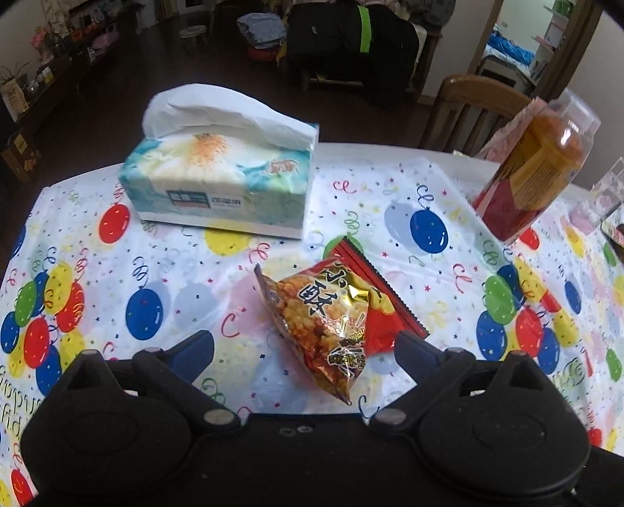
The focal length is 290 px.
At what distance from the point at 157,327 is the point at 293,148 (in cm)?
17.8

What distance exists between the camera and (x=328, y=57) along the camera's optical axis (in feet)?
4.105

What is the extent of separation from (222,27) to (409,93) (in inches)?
80.03

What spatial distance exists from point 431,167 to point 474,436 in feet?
0.974

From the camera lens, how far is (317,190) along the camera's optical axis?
0.287 m

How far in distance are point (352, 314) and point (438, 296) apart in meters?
0.117

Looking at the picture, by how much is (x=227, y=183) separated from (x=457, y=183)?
0.268m

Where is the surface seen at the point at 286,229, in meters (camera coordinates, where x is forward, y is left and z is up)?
(0.238, 0.016, 0.030)

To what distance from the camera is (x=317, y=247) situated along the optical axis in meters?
0.256

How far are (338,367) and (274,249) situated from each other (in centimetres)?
12.5

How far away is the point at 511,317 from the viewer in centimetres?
23.7

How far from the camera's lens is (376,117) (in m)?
1.479

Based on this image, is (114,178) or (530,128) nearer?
(530,128)

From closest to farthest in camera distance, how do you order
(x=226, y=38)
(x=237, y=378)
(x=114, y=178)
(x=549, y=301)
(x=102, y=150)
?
(x=237, y=378), (x=549, y=301), (x=114, y=178), (x=102, y=150), (x=226, y=38)

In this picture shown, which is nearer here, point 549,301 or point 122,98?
point 549,301

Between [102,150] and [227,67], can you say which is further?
[227,67]

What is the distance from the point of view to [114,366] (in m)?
0.083

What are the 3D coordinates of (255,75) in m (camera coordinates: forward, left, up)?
(1.657, 0.349, 1.291)

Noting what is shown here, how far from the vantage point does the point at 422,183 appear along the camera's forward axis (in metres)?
0.293

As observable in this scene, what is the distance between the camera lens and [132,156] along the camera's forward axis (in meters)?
0.201

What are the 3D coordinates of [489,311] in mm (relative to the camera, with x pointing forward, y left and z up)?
(239, -176, -44)

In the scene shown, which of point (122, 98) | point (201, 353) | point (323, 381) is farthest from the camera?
point (122, 98)

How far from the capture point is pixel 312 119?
4.680 ft
